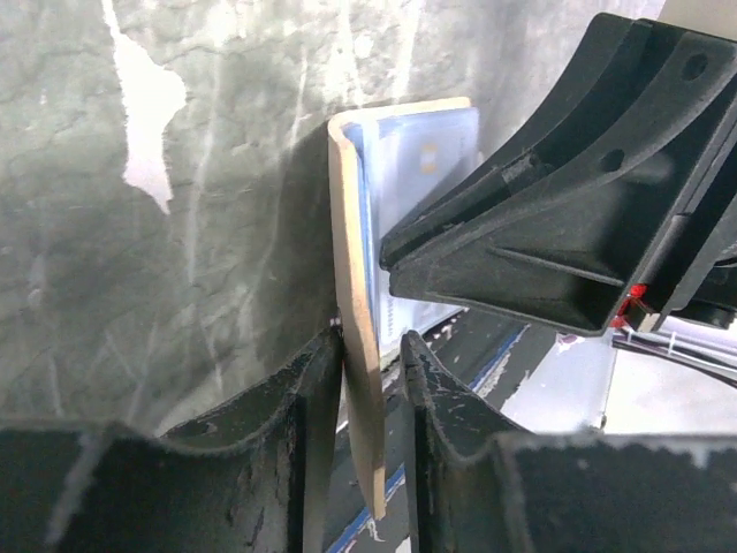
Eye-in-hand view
### Give me the depth of the point at [442, 65]. Roughly is fine. Say it as you would aloud.
eight inches

### What is the distance between the camera and the point at [382, 120]? Roughly is fine. Say it as you would aloud.
seven inches

### Please tell me whether the point at [382, 24] or the point at [153, 46] is farther from the camera.
the point at [382, 24]

### Please tell me the depth of the point at [259, 217] as seen from the camera. Roughly is fine. Say it as you would aloud.
six inches

### Find the difference in distance from the camera, the point at [509, 180] versus the point at [445, 387]. Roughly is fine. Say it as you would aloud.
three inches

### Please give distance of the point at [259, 217] from the point at [153, 46]. Roughly is fine. Say it as you would aloud.
two inches

